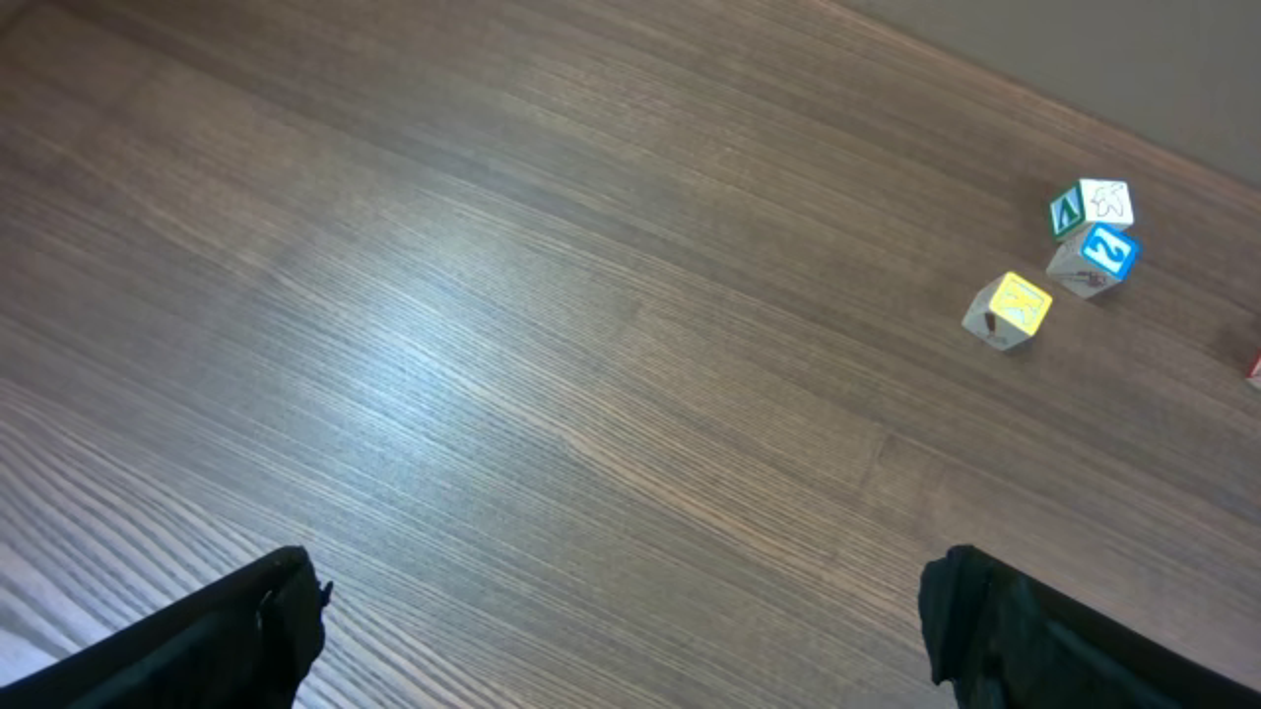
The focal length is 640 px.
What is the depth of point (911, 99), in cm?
45.0
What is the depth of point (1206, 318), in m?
0.408
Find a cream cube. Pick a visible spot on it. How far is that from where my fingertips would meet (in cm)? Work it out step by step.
Where the fingertips would meet: pixel (625, 582), depth ≈ 9.5 cm
Cream cube: pixel (1009, 306), depth ≈ 37.1 cm
Ahead = object depth - fingertip depth = 37.1 - 9.5 = 27.6 cm
Right of the fingertips ≈ 22.2 cm
Down from the fingertips ≈ -6.3 cm
Total distance = sqrt(ahead^2 + right^2 + down^2) = sqrt(27.6^2 + 22.2^2 + (-6.3)^2) = 36.0 cm
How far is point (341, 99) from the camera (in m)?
0.429
